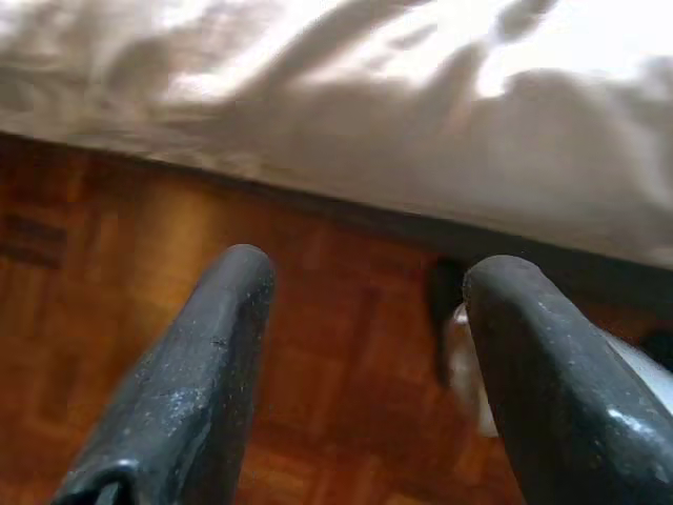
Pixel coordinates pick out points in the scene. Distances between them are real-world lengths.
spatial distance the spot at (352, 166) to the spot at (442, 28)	4 inches.
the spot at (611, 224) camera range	11 inches.
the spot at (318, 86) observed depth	10 inches.
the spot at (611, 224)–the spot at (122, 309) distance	34 inches.
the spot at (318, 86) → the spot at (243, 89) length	2 inches.
